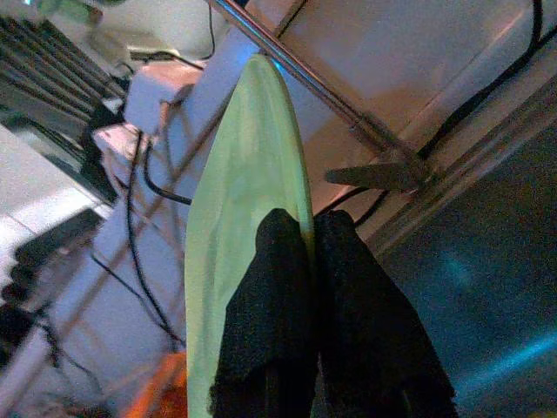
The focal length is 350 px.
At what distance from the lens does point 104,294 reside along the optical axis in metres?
0.501

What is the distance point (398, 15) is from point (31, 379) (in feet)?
2.574

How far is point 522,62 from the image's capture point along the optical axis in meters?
0.315

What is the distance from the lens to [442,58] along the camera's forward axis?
33.8 centimetres

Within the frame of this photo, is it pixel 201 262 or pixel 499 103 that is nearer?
pixel 201 262

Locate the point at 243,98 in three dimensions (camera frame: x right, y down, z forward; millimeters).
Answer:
(-18, -53, 176)

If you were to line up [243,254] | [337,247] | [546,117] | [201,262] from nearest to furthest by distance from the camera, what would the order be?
1. [337,247]
2. [243,254]
3. [201,262]
4. [546,117]

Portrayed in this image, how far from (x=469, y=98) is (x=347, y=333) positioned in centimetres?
35.1

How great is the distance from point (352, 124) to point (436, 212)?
110mm

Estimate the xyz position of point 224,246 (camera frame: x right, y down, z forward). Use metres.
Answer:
(-0.029, 0.022, 0.186)

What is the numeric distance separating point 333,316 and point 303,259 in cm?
1.4

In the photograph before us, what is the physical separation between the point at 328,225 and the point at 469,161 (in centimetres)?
26.5

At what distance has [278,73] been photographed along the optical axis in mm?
121

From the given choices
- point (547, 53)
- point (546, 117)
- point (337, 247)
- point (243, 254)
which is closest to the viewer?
point (337, 247)

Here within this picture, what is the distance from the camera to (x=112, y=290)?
1.622ft

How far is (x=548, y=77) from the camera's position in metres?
0.282

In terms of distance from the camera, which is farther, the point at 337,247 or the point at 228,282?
the point at 228,282

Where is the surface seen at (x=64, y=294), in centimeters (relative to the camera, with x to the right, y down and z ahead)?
(-30.8, 13.1, 49.9)

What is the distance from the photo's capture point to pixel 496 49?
32.5 centimetres

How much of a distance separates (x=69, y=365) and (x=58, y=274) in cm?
22.3

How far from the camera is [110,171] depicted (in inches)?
17.33

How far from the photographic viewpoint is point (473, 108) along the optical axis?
336mm

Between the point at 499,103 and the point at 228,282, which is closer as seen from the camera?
the point at 228,282
